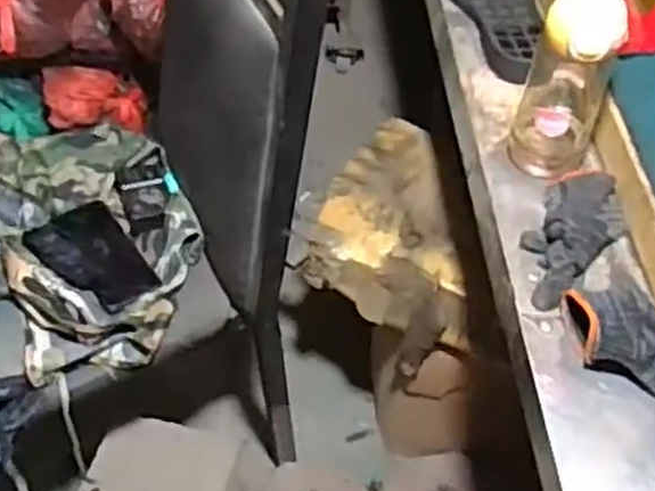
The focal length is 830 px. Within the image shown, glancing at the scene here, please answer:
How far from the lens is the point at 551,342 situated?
0.714m

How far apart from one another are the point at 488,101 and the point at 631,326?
12.70 inches

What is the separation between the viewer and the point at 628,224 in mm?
786

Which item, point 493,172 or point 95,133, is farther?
point 95,133

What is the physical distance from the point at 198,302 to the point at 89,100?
630mm

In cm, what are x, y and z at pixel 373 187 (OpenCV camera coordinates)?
(6.4, -8.3, 118.1)

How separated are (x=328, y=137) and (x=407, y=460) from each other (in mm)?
962

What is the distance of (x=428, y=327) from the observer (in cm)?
110.1

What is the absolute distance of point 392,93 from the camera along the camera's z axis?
2.073 m

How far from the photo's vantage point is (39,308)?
3.067 ft

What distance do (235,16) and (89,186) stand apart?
36.4cm

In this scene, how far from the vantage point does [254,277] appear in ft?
3.256

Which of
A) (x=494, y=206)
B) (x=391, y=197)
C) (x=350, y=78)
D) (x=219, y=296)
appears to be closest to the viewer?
(x=494, y=206)

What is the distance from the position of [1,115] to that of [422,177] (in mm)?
844

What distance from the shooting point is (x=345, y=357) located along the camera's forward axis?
1.462 metres

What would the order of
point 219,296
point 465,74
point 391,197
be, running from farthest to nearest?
point 391,197 → point 219,296 → point 465,74

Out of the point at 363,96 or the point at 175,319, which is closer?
the point at 175,319

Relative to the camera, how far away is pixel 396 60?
2.124 metres

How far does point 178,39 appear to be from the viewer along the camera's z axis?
0.984 meters

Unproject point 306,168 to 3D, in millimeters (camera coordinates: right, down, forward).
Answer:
(-52, -195, 2067)

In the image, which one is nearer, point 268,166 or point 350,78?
point 268,166

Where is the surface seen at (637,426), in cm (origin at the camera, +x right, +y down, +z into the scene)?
(24.4, 14.3, 67.1)

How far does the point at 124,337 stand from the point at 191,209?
19.3 cm
